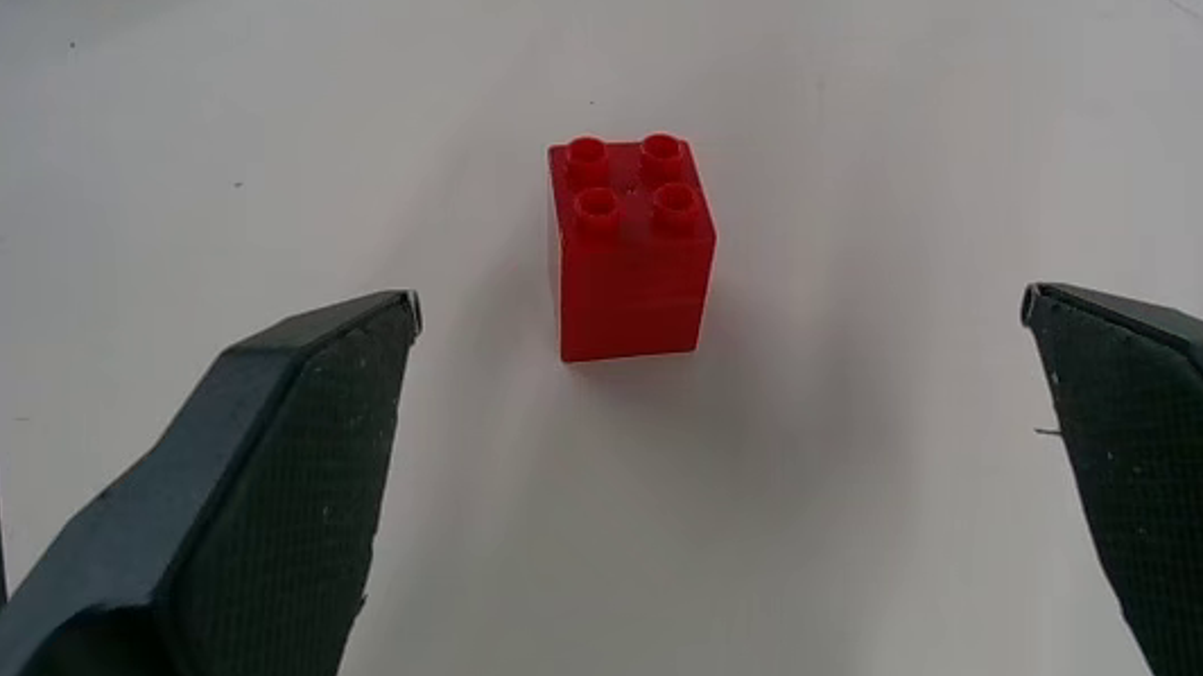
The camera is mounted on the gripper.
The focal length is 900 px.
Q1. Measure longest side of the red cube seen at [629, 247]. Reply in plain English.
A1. The real-world length of the red cube seen at [629, 247] comes to approximately 47mm.

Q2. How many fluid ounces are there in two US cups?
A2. There are 16 US fluid ounces in two US cups.

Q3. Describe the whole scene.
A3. A red toy building brick with four round studs on top stands on a plain white surface. Two dark gripper fingers with textured inner pads reach in from the left and right edges, open on either side of the brick. A few small dark specks are scattered on the surface.

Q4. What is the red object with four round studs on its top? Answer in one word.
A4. Brick

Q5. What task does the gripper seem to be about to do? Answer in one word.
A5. Grasping

